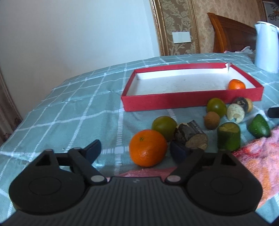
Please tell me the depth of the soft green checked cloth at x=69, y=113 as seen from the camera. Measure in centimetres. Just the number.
30
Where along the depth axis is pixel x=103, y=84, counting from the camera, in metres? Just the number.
0.43
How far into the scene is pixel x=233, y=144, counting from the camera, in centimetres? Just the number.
12
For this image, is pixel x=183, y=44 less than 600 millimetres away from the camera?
no
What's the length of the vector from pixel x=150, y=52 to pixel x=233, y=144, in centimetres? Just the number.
94
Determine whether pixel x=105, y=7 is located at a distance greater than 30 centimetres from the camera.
yes
